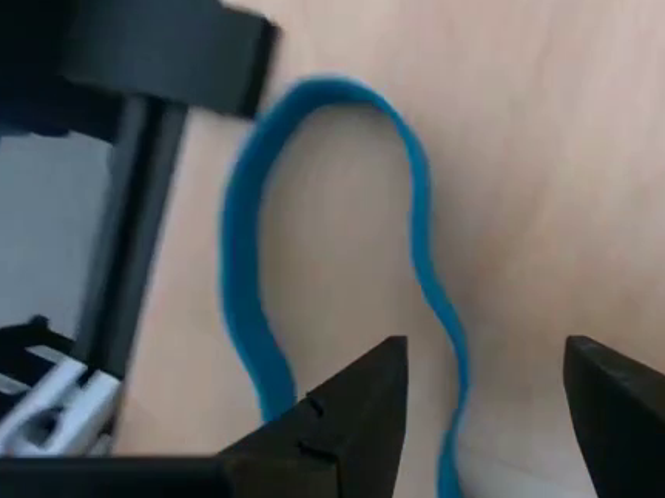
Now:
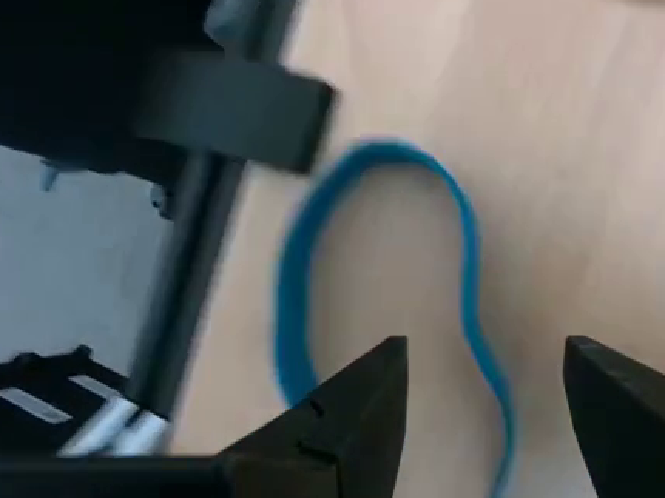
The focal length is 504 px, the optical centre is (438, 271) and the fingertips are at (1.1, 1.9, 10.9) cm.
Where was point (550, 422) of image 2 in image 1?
[500, 365]
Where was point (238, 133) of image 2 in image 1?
[176, 74]
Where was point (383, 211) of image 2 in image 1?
[332, 157]
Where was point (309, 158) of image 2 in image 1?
[253, 101]
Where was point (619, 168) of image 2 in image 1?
[569, 108]
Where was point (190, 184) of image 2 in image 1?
[128, 132]
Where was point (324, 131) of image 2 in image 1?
[267, 72]
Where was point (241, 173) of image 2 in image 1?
[183, 121]
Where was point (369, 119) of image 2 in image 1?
[314, 58]
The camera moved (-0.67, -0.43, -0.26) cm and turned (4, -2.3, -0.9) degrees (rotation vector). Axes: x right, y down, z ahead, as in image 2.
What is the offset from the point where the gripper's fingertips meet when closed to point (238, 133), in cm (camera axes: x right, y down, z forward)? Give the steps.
In image 1: (176, 74)
Lens distortion: small
Corrected for the turn = (176, 74) rotated by (-4, 2.3, 0.9) degrees = (210, 113)
Disparity in x = 210 - 238 = -28 px
Pixels from centre = 210 - 438 = -228 px
Depth = (focal length * move right - pixels from centre * move ahead) / disparity = (504 * (-0.67) - (-228) * (-0.26)) / (-28) = (-337.68 - 59.28) / (-28) = -396.96 / (-28) = 14.2 cm
Right of the camera = (x - centre x) * depth / focal length = (238 - 438) * 14.2 / 504 = -5.6 cm
Down from the camera = (y - centre y) * depth / focal length = (133 - 271) * 14.2 / 504 = -3.9 cm
Offset = (right, down, depth) - fingertips = (-5.6, -3.9, 14.2) - (1.1, 1.9, 10.9) = (-6.7, -5.8, 3.3) cm
Would closing now pinch that exact spot? no
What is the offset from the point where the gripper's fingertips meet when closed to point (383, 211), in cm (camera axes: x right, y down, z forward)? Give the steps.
In image 1: (332, 157)
Lens distortion: small
Corrected for the turn = (332, 157) rotated by (-4, 2.3, 0.9) degrees = (356, 193)
Disparity in x = 356 - 383 = -27 px
Pixels from centre = 356 - 438 = -82 px
Depth = (focal length * move right - pixels from centre * move ahead) / disparity = (504 * (-0.67) - (-82) * (-0.26)) / (-27) = (-337.68 - 21.32) / (-27) = -359 / (-27) = 13.3 cm
Right of the camera = (x - centre x) * depth / focal length = (383 - 438) * 13.3 / 504 = -1.5 cm
Down from the camera = (y - centre y) * depth / focal length = (211 - 271) * 13.3 / 504 = -1.6 cm
Offset = (right, down, depth) - fingertips = (-1.5, -1.6, 13.3) - (1.1, 1.9, 10.9) = (-2.6, -3.5, 2.4) cm
Would closing now pinch that exact spot? no
